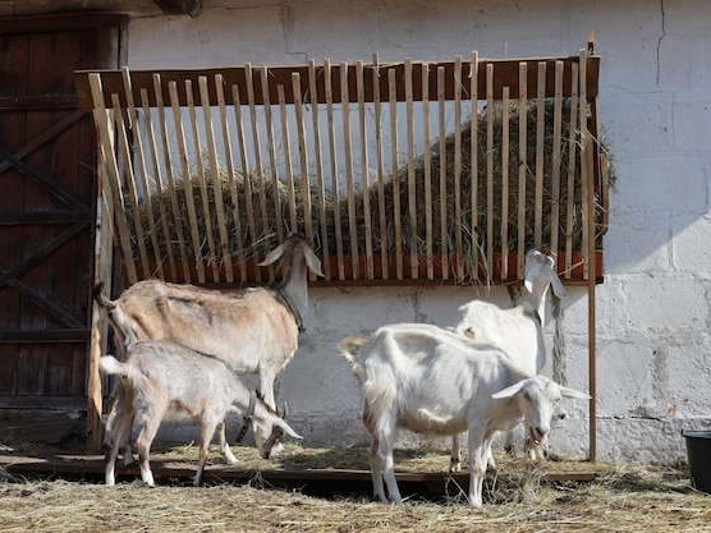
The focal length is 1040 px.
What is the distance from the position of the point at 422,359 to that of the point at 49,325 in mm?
4126

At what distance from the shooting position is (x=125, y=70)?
311 inches

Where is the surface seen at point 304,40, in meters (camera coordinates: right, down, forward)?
(-0.44, -1.99, 9.15)

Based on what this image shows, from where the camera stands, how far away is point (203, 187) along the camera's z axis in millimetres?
8353

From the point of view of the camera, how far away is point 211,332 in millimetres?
7915

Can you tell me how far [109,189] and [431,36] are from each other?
305 cm

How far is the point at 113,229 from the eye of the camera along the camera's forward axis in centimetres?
865

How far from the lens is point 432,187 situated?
841 centimetres

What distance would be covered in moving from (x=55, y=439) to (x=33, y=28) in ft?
12.4

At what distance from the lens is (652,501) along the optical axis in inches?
257

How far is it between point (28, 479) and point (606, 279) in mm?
4692

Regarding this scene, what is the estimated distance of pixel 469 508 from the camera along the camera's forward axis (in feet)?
20.4

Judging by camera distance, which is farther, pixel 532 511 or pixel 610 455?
pixel 610 455

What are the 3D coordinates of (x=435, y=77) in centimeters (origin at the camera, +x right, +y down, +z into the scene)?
(61, -144, 788)

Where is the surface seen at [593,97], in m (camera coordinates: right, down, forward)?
(1.78, -1.26, 7.75)

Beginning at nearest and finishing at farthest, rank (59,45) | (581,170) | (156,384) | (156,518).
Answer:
(156,518)
(156,384)
(581,170)
(59,45)

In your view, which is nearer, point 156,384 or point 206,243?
point 156,384

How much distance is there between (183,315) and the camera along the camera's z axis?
782cm

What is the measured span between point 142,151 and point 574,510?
4.75 metres

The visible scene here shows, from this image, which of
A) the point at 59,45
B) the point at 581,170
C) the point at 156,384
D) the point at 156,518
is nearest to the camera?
the point at 156,518

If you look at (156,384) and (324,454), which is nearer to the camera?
(156,384)

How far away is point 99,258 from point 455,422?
3.46 metres

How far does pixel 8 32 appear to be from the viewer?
9.61 meters
